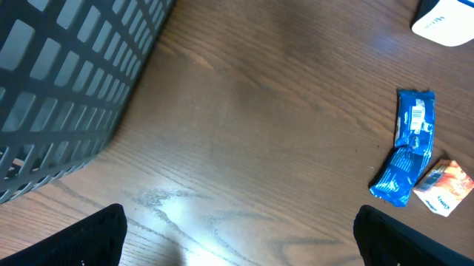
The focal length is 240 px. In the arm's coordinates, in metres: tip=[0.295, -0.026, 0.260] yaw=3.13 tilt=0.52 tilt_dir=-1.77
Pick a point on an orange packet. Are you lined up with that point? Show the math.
Orange packet: pixel (445, 185)
Spot straight below the gripper: (218, 164)
Error right in the image ≈ 0.345 m
Error up in the image ≈ -0.029 m
Image right, in the arm's axes = (cos(yaw), sin(yaw)) = (cos(3.13), sin(3.13)) = (-1.000, 0.012)
Image up, in the arm's axes = (-sin(yaw), cos(yaw)) = (-0.012, -1.000)
Move = error right × image right + error up × image up = 0.345 × (-1.000, 0.012) + (-0.029) × (-0.012, -1.000) = (-0.345, 0.033) m
New position = tip + move = (0.295, -0.026) + (-0.345, 0.033) = (-0.050, 0.007) m
Length of the move = √((-0.345)² + 0.033²) = 0.347 m
Lined up (within 0.02 m)? 0.347 ≥ 0.02, so no
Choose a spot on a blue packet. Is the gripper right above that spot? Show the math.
Blue packet: pixel (410, 157)
Spot straight below the gripper: (218, 164)
Error right in the image ≈ 0.298 m
Error up in the image ≈ 0.012 m
Image right, in the arm's axes = (cos(yaw), sin(yaw)) = (cos(3.13), sin(3.13)) = (-1.000, 0.012)
Image up, in the arm's axes = (-sin(yaw), cos(yaw)) = (-0.012, -1.000)
Move = error right × image right + error up × image up = 0.298 × (-1.000, 0.012) + 0.012 × (-0.012, -1.000) = (-0.298, -0.008) m
New position = tip + move = (0.295, -0.026) + (-0.298, -0.008) = (-0.003, -0.034) m
Length of the move = √((-0.298)² + (-0.008)²) = 0.298 m
Lined up (within 0.02 m)? 0.298 ≥ 0.02, so no
